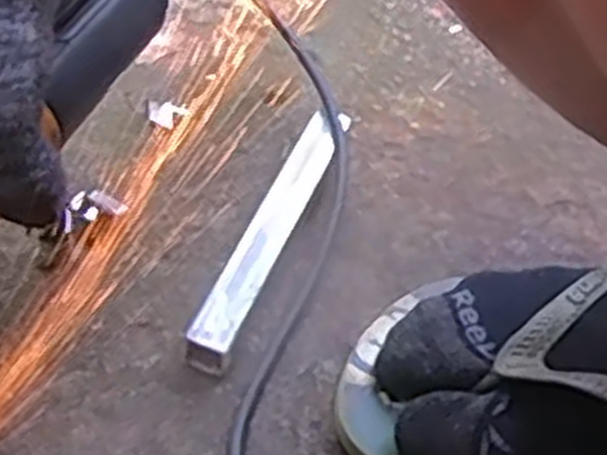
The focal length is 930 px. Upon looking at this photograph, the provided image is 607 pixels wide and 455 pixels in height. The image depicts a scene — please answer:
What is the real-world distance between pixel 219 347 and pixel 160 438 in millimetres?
46

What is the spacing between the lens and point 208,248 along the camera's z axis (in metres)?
0.46

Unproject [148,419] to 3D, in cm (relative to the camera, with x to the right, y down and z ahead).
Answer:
(-6.7, 8.2, 39.8)

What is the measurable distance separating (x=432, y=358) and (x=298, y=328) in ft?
0.23

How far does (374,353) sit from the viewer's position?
0.41 m

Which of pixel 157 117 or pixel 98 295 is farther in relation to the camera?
pixel 157 117

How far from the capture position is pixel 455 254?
1.562ft

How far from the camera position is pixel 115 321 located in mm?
423

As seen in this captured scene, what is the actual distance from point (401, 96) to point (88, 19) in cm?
22.7

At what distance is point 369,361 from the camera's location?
0.41m

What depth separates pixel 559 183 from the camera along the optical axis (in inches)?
20.45

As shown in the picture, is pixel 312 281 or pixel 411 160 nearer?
pixel 312 281

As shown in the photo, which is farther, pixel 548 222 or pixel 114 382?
pixel 548 222

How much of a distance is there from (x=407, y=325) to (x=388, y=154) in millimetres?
138

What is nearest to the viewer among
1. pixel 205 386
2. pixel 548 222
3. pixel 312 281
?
pixel 205 386

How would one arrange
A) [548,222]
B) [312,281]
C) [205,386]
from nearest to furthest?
[205,386]
[312,281]
[548,222]

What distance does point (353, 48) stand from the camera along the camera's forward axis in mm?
576

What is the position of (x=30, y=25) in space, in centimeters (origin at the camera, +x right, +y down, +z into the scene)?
(-9.6, -7.1, 31.8)

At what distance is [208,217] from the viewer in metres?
0.47

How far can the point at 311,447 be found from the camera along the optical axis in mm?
399

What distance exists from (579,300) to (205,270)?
0.17 metres

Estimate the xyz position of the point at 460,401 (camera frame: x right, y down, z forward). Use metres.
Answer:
(0.063, 0.070, 0.381)

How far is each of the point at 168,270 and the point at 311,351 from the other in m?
0.08
